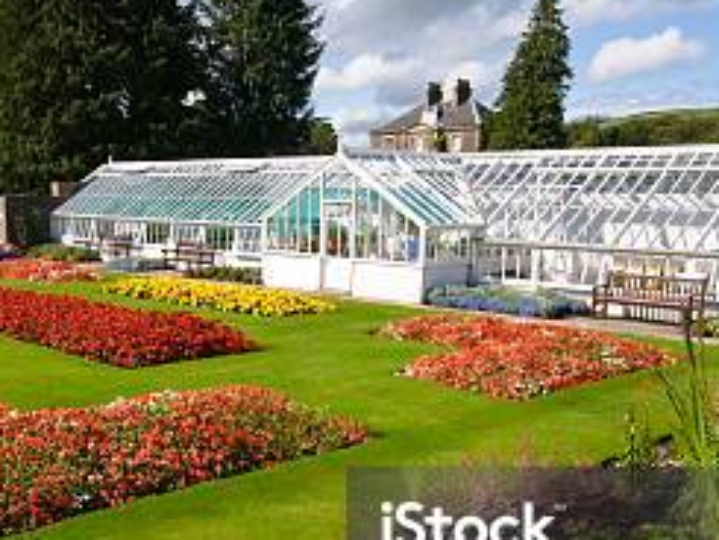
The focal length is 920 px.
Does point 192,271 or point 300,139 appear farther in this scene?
point 300,139

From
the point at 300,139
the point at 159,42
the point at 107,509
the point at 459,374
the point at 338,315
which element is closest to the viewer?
the point at 107,509

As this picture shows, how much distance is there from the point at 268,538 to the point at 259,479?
152cm

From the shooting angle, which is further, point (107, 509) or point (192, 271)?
point (192, 271)

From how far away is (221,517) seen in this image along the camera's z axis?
26.1 ft

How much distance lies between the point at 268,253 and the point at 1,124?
1993 centimetres

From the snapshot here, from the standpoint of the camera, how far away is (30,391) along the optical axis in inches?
486

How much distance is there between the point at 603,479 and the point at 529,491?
30.3 inches

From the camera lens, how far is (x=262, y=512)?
8.16 meters

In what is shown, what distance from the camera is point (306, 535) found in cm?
765

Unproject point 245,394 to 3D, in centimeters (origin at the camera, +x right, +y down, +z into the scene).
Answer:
(-140, 151, 1096)

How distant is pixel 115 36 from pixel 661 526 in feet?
134

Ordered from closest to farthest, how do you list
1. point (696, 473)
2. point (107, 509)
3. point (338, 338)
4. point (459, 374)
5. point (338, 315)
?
point (696, 473), point (107, 509), point (459, 374), point (338, 338), point (338, 315)

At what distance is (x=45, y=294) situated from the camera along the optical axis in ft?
68.3

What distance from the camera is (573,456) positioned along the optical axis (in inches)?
408

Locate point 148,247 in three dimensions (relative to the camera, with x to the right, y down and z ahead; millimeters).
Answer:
(-7608, -807, 32198)

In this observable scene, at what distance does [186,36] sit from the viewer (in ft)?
150

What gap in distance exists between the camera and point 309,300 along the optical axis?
876 inches

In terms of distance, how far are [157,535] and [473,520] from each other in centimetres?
268

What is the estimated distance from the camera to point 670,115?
64585 mm

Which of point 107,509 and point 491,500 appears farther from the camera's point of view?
point 107,509

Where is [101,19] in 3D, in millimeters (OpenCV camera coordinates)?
(-12080, -11649, 42229)

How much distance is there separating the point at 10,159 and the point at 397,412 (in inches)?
1316
